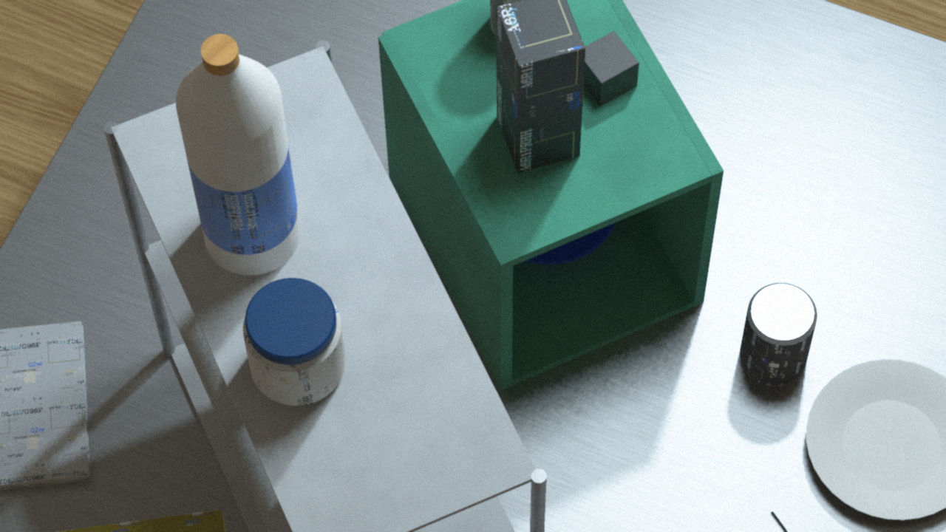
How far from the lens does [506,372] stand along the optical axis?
9.139 ft

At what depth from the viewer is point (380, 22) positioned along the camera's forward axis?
9.975ft

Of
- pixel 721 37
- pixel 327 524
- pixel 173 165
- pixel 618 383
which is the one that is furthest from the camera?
pixel 721 37

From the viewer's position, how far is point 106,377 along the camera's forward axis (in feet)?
9.289

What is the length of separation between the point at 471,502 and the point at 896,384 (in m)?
0.733

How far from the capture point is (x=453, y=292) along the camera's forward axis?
285.5 cm

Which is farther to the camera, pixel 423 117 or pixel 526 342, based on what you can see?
pixel 526 342

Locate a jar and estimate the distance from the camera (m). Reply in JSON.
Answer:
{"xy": [294, 341], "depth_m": 2.207}

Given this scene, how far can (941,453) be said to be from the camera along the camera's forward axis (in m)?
2.775

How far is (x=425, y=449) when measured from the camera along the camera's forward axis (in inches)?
89.10

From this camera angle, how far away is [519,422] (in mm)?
2802

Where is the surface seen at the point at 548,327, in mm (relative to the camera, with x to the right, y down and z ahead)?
(83, 68, 2840)

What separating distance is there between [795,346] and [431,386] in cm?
58.0

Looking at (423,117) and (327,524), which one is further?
(423,117)

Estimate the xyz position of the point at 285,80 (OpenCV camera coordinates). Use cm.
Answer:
(-17.6, -17.4, 243.9)

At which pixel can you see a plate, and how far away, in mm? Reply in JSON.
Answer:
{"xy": [882, 438], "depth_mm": 2784}

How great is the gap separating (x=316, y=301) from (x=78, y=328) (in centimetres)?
69.0

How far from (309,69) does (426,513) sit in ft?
1.525

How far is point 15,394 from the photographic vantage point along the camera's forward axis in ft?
9.216
